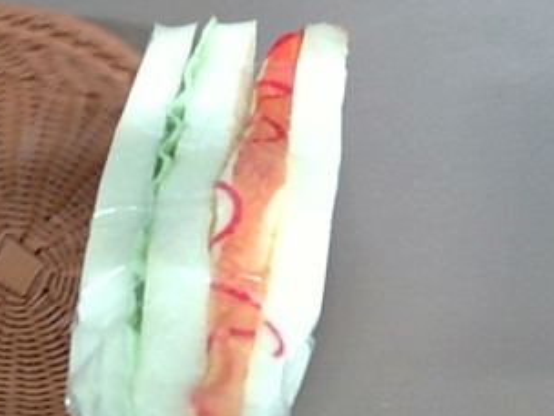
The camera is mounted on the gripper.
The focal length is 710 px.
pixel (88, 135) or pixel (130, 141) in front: pixel (130, 141)
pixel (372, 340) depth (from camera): 41.0 cm
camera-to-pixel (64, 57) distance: 35.0 cm
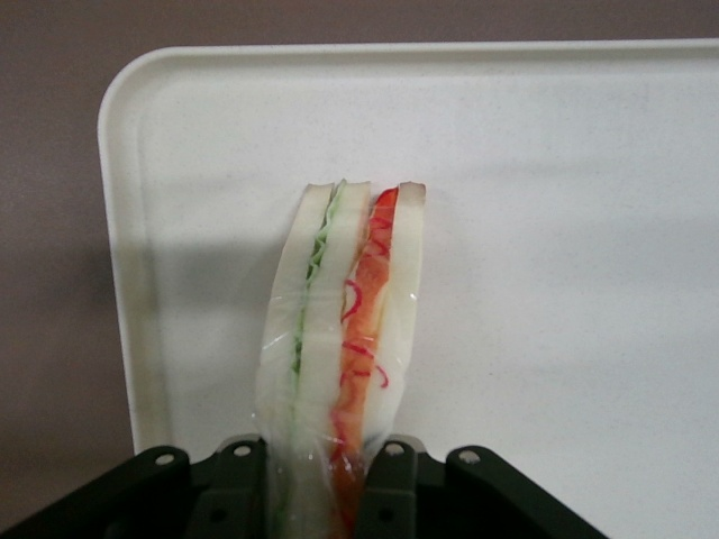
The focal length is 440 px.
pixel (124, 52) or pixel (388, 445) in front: pixel (388, 445)
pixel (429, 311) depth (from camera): 19.9 cm
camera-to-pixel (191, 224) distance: 18.8 cm
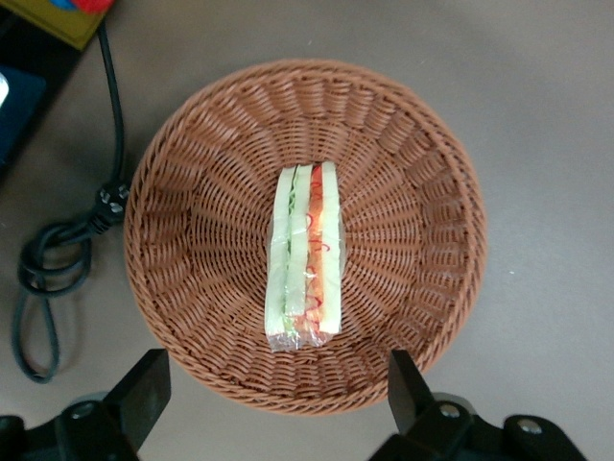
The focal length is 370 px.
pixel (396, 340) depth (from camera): 33.5 cm
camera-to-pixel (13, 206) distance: 35.6 cm
